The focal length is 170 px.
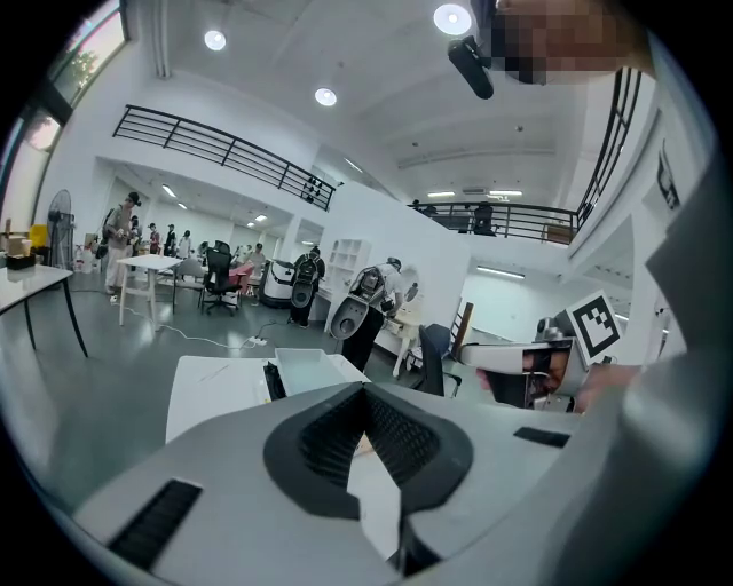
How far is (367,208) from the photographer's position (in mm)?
3468

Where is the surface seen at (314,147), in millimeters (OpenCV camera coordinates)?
(-1425, -3976, 3834)

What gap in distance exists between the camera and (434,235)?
250.6 cm

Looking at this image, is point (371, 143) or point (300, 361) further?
point (371, 143)

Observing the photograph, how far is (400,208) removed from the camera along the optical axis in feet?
9.683

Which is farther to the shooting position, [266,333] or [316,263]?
[316,263]

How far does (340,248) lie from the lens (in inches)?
140.84

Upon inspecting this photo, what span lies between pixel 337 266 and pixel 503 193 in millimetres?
5228

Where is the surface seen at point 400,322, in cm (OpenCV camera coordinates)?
(45.3, 41.4, 225.5)

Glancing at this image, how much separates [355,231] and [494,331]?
3840 mm

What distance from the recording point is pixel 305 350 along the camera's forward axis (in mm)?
513

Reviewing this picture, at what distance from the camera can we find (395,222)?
2.959 metres

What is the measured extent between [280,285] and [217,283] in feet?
4.577

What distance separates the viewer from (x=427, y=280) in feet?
8.193

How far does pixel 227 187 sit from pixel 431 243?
4.324 metres

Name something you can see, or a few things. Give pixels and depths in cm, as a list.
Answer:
- pan (306,369): 49.5 cm

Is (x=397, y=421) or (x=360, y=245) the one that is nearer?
(x=397, y=421)

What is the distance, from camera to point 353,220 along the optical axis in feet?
11.999
